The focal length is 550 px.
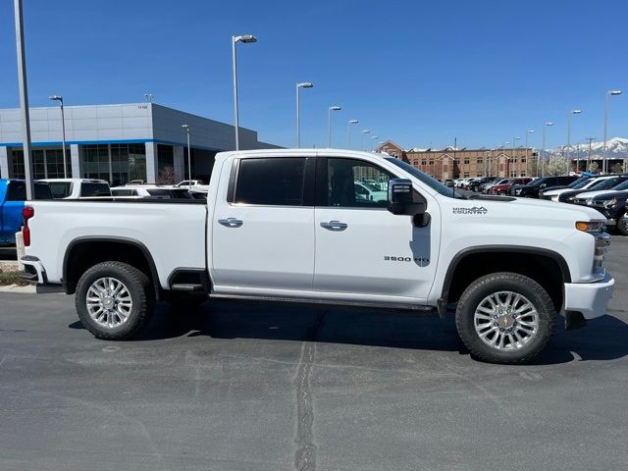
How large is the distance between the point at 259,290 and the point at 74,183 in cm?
1121

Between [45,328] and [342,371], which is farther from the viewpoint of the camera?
[45,328]

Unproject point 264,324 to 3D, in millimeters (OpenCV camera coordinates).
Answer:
(-618, 1107, 6852)

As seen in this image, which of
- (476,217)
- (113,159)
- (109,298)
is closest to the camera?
(476,217)

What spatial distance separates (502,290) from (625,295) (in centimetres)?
438

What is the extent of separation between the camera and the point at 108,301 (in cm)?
607

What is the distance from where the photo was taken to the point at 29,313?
7.51m

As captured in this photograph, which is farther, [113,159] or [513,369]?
[113,159]

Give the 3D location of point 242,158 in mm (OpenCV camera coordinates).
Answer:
(-760, -823, 5871)

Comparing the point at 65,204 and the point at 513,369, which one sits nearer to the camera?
the point at 513,369

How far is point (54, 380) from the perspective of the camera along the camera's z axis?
498cm

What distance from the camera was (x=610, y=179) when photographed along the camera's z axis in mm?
23266

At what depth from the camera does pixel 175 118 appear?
61406 millimetres

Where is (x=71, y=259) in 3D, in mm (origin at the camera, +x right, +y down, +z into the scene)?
(-2752, 272, 6227)

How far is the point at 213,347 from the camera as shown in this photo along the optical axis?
593 cm

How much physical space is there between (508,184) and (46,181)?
4493 centimetres

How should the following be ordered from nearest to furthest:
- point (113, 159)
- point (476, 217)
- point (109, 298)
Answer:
point (476, 217)
point (109, 298)
point (113, 159)

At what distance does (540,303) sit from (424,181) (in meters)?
1.58

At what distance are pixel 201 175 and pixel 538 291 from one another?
2904 inches

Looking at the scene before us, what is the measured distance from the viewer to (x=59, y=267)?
20.2ft

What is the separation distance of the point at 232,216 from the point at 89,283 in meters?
1.83

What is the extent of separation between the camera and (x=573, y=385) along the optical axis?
478cm

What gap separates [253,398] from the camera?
14.9ft
